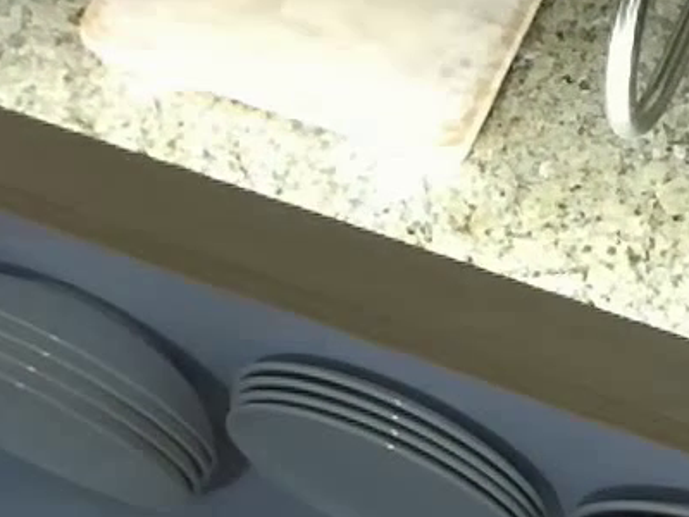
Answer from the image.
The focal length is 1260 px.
The distance between the lens and point (285, 157) is 45.1 inches.
The Euclidean distance from point (276, 435) to point (388, 214) measures 13.4 inches.
Looking through the camera, point (388, 214) is about 43.0 inches away.
